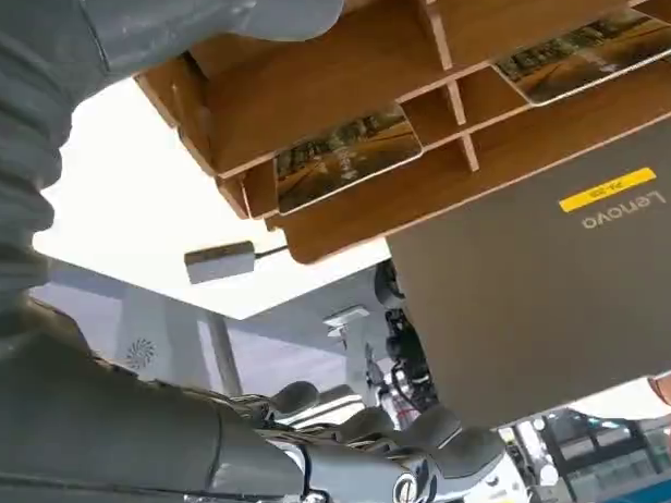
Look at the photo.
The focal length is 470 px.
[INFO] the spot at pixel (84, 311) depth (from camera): 2.239 m.
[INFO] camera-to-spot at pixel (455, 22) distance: 0.190 m.
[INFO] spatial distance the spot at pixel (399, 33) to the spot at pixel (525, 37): 0.054 m.
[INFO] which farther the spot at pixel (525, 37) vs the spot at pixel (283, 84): The spot at pixel (283, 84).
